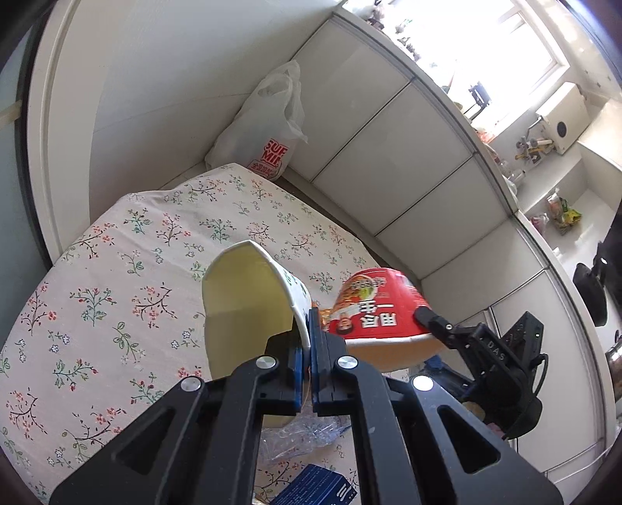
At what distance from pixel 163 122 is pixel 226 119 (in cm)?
34.9

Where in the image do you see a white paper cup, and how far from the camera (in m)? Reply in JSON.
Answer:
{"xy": [249, 307], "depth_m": 0.129}

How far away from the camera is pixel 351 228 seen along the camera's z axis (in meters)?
1.153

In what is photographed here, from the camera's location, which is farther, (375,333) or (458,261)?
(458,261)

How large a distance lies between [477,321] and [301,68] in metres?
1.232

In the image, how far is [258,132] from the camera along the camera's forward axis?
70.8cm

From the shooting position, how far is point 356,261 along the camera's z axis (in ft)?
1.809

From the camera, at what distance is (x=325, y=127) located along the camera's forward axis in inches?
33.64

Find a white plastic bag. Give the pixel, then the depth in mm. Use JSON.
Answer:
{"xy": [268, 132], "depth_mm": 714}

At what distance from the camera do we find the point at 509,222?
0.867m

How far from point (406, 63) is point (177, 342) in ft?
3.366

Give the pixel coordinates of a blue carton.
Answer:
(319,486)

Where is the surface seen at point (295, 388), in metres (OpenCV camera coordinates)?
(-0.004, 0.044, 0.071)

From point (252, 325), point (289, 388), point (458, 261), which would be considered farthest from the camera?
point (458, 261)

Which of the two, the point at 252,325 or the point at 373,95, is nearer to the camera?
the point at 252,325

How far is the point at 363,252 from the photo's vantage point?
595 millimetres

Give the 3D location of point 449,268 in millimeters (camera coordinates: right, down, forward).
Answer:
(758, 57, 1103)

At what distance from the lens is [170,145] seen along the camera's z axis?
1.637ft

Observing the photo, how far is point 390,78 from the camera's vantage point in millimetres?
670

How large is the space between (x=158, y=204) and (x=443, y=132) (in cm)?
98.8
